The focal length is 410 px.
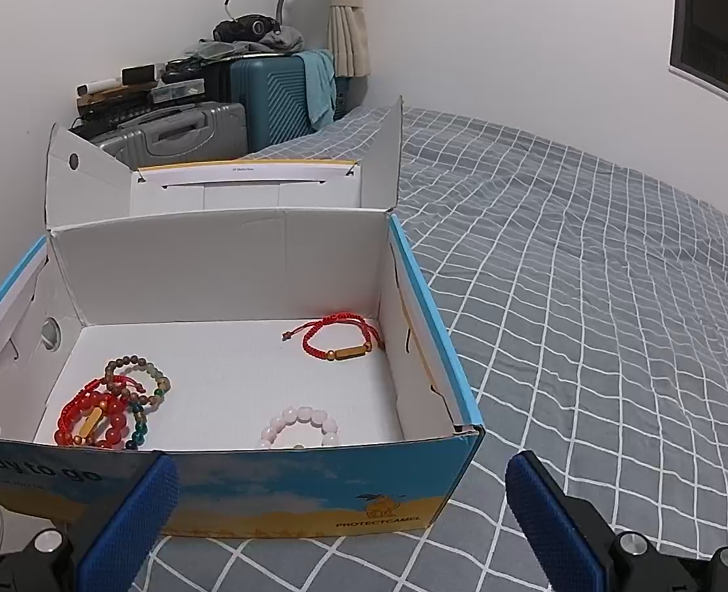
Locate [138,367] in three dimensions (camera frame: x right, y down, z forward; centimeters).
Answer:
(-21.3, 6.3, 33.8)

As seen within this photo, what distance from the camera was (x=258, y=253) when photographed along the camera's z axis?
0.365 metres

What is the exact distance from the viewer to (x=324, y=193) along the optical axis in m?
0.581

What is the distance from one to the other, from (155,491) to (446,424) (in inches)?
6.49

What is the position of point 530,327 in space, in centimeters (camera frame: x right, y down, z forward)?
(18.9, 3.2, 43.5)

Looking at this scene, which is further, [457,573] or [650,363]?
[650,363]

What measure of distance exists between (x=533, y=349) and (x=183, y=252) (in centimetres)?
36.3

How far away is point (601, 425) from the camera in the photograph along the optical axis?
32.2 centimetres

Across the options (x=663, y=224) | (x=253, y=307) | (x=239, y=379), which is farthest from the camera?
(x=663, y=224)

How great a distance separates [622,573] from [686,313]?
697 mm

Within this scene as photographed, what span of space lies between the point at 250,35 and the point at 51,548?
1.257 meters

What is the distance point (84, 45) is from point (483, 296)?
3.495ft

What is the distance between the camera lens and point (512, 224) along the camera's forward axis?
717 millimetres

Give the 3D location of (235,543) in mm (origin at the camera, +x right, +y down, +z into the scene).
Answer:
(-84, 159, 220)

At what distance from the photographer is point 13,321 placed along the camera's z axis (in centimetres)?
24.7

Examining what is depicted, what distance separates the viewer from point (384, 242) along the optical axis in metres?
0.374

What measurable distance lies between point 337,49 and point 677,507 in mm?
1364

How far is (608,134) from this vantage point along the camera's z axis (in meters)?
0.996

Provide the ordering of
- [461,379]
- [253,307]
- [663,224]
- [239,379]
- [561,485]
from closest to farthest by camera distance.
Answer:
[461,379] → [561,485] → [239,379] → [253,307] → [663,224]

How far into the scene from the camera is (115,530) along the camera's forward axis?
62 mm

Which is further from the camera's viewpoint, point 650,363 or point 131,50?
point 131,50

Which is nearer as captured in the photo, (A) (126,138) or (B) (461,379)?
(B) (461,379)

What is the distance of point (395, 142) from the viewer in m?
0.379
